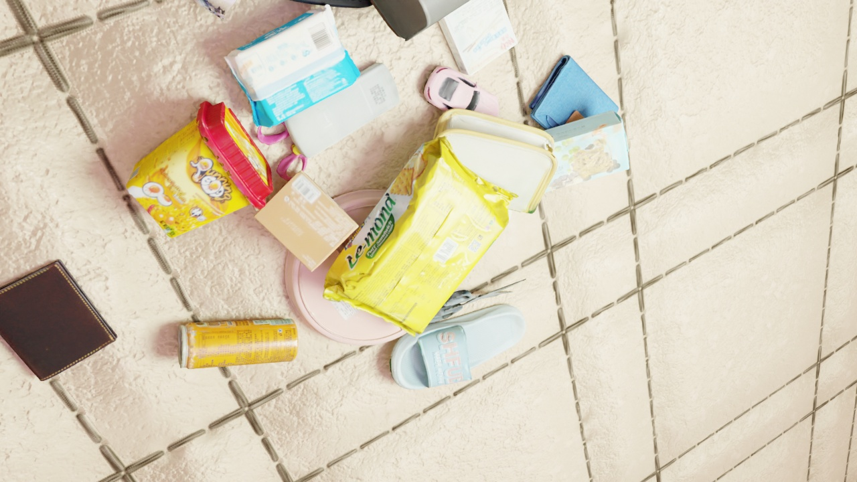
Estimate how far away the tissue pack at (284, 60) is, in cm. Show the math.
Edge pixels: (245, 93), (341, 42)
Real size parallel to the image plane ≈ 12.4 cm
Size in the image = √((341 − 245)² + (93 − 42)²) = 109 px
Focal length ≈ 610 px
Distance = focal length × real size / size in the image = 610 × 12.4 / 109 = 69.4 cm
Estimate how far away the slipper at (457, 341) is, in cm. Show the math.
Edge pixels: (391, 369), (525, 329)
Real size parallel to the image plane ≈ 22.0 cm
Size in the image = √((525 − 391)² + (369 − 329)²) = 140 px
Distance = focal length × real size / size in the image = 610 × 22.0 / 140 = 95.9 cm
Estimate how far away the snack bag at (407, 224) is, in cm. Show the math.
Edge pixels: (447, 139), (328, 299)
Real size parallel to the image plane ≈ 25.5 cm
Size in the image = √((447 − 328)² + (299 − 139)²) = 199 px
Distance = focal length × real size / size in the image = 610 × 25.5 / 199 = 78.2 cm
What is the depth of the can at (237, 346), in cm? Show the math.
Edge pixels: (179, 346), (297, 339)
Real size parallel to the image plane ≈ 15.4 cm
Size in the image = √((297 − 179)² + (346 − 339)²) = 118 px
Distance = focal length × real size / size in the image = 610 × 15.4 / 118 = 79.6 cm
